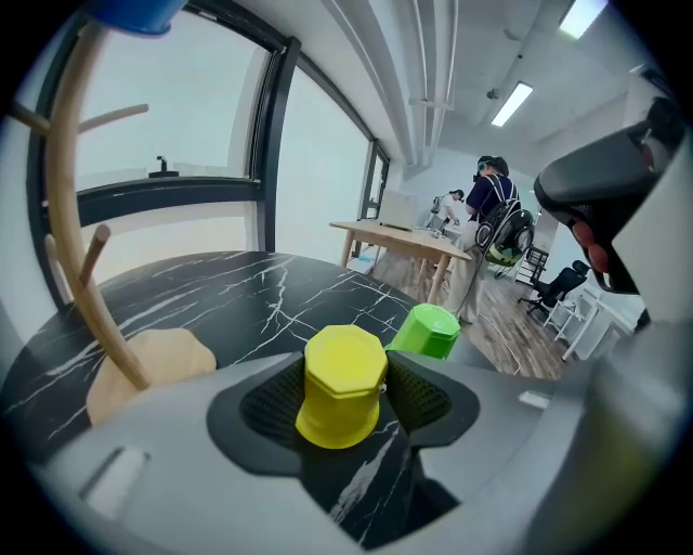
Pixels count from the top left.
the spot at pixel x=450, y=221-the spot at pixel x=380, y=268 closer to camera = The spot at pixel x=380, y=268
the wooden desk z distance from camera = 804 mm
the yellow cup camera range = 69 mm
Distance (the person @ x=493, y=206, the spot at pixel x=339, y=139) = 1411 mm
